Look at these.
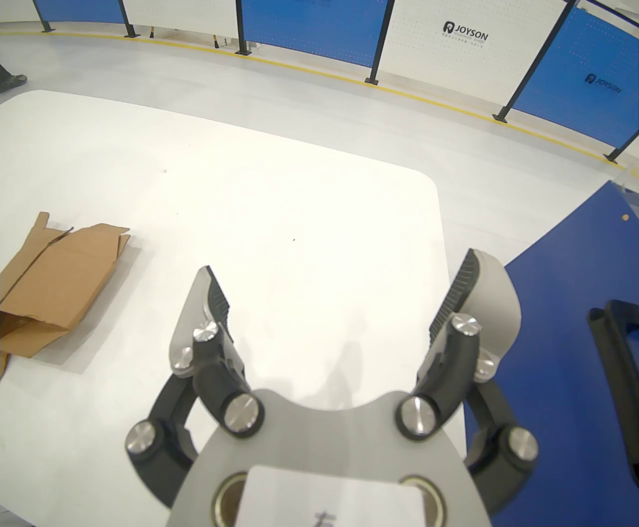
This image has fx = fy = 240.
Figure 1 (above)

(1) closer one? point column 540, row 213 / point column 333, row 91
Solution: Point column 540, row 213
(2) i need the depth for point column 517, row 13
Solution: 1.81 m
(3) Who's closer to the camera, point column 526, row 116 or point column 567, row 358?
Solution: Point column 567, row 358
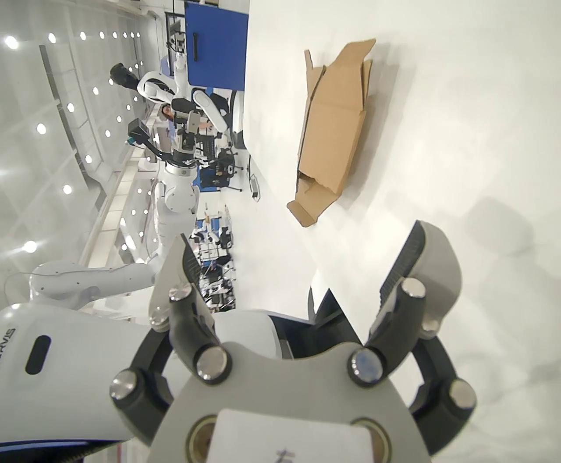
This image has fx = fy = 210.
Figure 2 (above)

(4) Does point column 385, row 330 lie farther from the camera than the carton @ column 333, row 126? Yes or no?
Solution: No
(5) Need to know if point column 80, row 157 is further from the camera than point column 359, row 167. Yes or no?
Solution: Yes
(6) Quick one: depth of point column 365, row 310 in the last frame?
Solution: 0.24 m
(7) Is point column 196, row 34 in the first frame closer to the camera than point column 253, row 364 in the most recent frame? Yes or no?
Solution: No
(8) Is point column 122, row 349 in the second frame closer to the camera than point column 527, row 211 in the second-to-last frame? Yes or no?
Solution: Yes
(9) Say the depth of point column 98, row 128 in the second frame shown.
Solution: 4.82 m
